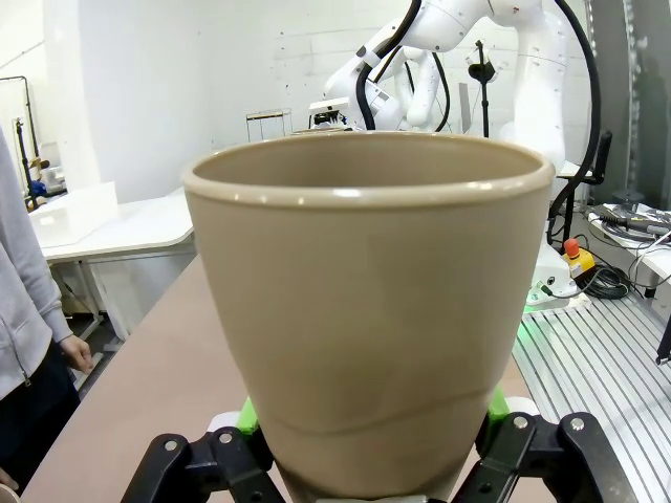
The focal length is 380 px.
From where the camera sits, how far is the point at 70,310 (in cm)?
233.6

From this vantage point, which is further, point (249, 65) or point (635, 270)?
point (249, 65)

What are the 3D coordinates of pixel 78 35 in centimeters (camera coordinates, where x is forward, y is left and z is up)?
(133.7, 129.0, 112.0)

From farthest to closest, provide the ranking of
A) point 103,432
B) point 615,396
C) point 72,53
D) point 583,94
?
point 583,94, point 72,53, point 615,396, point 103,432

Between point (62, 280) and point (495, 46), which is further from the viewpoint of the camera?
point (495, 46)

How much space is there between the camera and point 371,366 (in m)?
0.068

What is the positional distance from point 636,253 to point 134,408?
3.613 feet

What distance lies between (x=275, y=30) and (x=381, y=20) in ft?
3.217

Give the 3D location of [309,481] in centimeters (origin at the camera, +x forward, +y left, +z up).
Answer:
(9.4, 0.8, -6.2)

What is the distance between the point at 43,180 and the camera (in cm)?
210.8

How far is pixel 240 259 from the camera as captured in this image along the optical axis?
0.064 meters

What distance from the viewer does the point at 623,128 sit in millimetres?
2587

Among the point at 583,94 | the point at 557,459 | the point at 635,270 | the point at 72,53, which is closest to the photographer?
the point at 557,459

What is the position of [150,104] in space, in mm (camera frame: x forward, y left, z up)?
(2101, 1197, 998)

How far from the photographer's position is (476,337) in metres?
0.070

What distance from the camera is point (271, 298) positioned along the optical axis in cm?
6.5

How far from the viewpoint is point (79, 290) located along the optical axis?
2.264m

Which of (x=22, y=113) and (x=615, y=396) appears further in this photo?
(x=22, y=113)

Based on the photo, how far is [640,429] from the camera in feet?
1.406

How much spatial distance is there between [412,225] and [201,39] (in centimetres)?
359.3

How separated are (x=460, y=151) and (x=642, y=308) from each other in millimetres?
933

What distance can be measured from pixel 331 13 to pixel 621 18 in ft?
8.733

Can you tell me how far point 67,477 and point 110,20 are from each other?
223.5 centimetres
